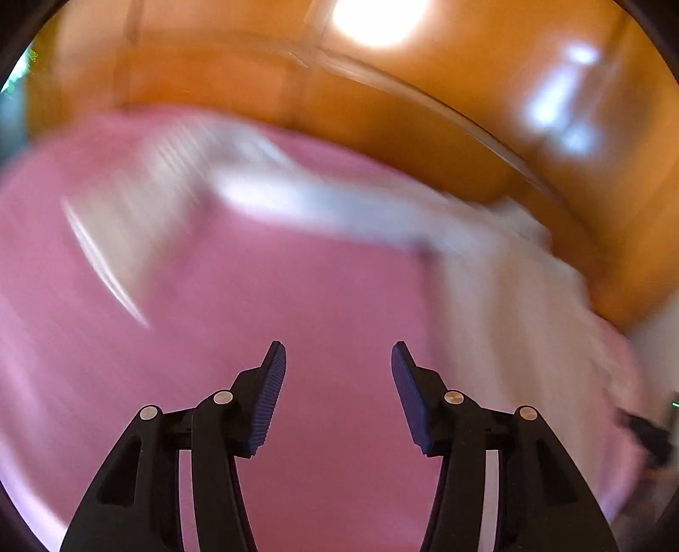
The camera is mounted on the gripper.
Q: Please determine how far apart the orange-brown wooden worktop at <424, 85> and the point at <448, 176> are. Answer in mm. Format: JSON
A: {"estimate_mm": 162}
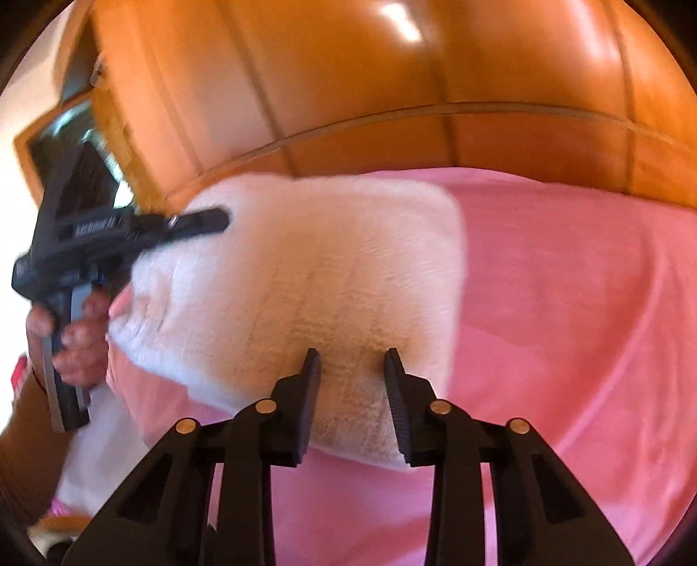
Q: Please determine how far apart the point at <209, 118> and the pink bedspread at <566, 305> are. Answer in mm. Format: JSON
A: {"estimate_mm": 844}
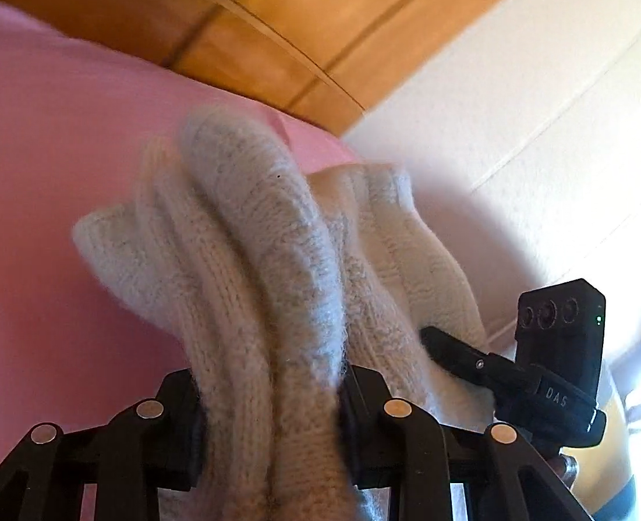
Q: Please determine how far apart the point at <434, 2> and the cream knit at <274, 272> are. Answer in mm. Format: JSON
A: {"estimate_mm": 966}
